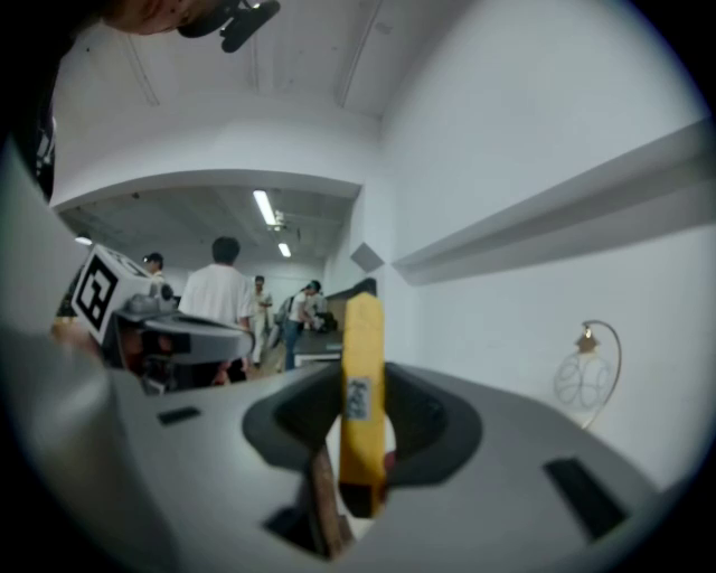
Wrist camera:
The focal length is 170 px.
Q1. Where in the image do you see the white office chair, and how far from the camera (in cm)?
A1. I can't find the white office chair in this picture.

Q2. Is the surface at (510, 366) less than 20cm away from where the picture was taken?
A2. No

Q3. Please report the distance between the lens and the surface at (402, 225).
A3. 98.6cm

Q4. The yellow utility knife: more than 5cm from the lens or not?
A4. Yes

